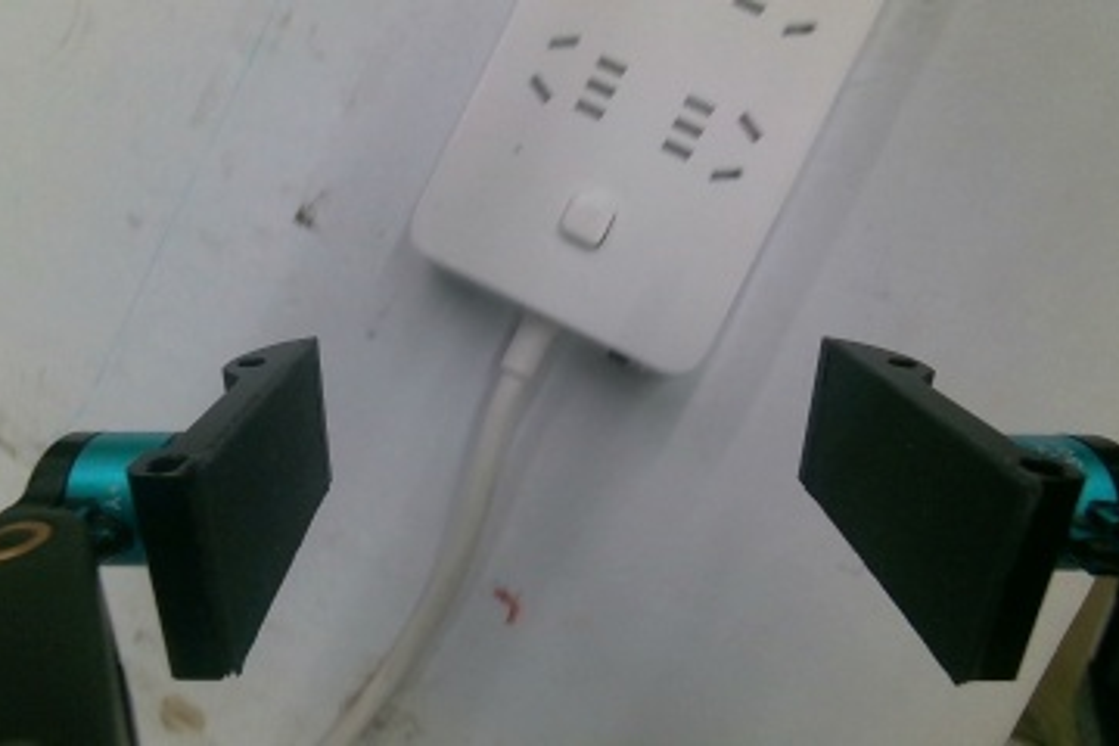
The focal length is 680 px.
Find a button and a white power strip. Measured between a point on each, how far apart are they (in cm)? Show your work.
Button: at (592, 209), depth ≈ 17.5 cm
White power strip: at (623, 156), depth ≈ 17.6 cm
Difference across the image ≈ 1.6 cm
Depth difference = 17.6 - 17.5 = 0.1 cm
Distance = sqrt(difference across the image^2 + depth difference^2) = sqrt(1.6^2 + 0.1^2) = 1.6 cm
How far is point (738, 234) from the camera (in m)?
0.174
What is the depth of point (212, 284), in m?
0.215
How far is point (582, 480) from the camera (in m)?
0.204
